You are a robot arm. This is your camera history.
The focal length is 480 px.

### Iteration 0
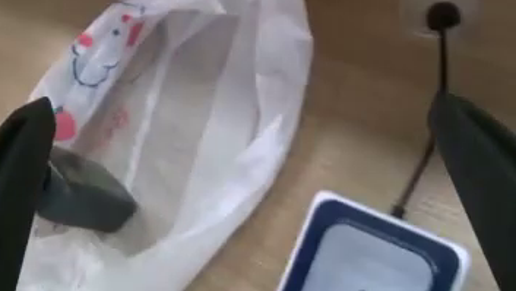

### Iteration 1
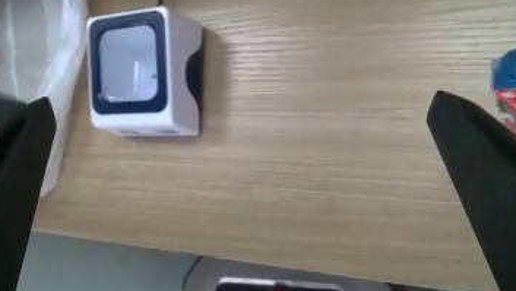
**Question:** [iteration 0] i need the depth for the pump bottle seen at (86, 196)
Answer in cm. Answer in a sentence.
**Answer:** Along the camera's viewing axis, the pump bottle seen at (86, 196) is 33.5 cm out.

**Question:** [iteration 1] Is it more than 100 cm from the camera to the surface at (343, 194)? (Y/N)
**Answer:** N.

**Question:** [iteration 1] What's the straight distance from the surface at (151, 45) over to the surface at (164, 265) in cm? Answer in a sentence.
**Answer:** As the crow flies, the surface at (151, 45) to the surface at (164, 265) is 98.6 cm.

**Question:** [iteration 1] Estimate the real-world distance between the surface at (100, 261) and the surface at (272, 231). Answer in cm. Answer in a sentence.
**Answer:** The distance from the surface at (100, 261) to the surface at (272, 231) is 108.7 cm.

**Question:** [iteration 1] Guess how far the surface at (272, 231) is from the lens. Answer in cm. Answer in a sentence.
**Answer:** The surface at (272, 231) appears at a camera distance of 42.8 cm.

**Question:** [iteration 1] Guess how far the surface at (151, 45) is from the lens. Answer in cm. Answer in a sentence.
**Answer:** From the lens, the surface at (151, 45) is about 41.2 cm away.

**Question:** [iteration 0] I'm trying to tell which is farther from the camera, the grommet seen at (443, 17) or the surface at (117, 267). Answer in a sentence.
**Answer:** Comparing how far the grommet seen at (443, 17) and the surface at (117, 267) are from the camera, the farther is the grommet seen at (443, 17).

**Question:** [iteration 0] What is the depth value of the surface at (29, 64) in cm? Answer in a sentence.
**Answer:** The range from the camera to the surface at (29, 64) is 47.6 cm.

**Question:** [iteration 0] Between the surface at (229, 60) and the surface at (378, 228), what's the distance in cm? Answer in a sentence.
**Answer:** A string stretched from the surface at (229, 60) to the surface at (378, 228) would measure 19.4 cm.

